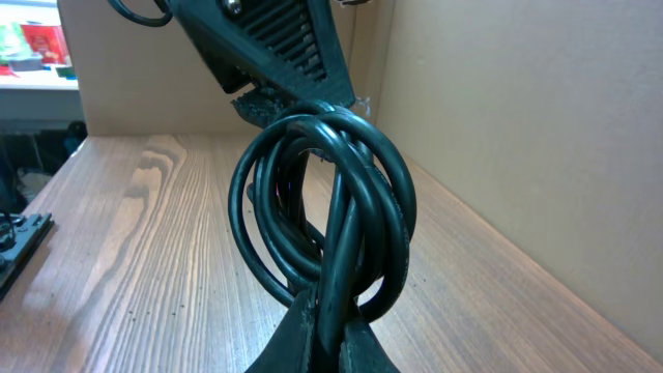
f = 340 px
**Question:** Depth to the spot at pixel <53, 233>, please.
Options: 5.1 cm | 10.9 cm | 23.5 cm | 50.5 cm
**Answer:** 50.5 cm

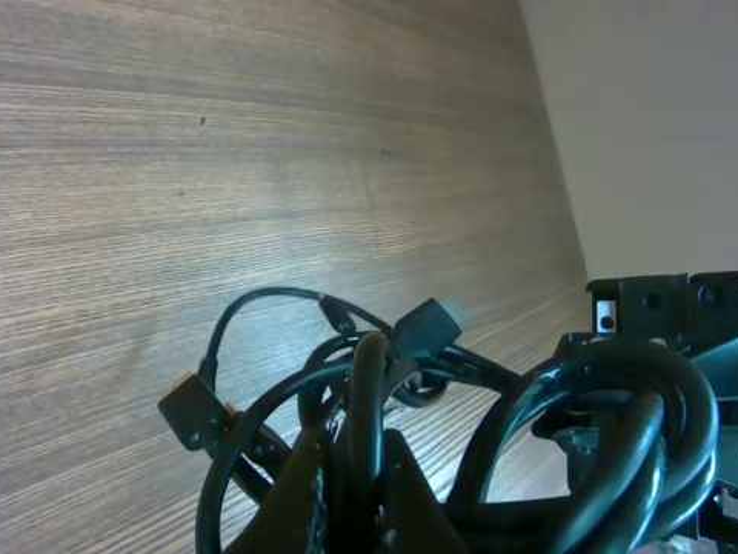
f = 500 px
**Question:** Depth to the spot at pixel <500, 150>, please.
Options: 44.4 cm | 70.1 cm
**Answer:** 70.1 cm

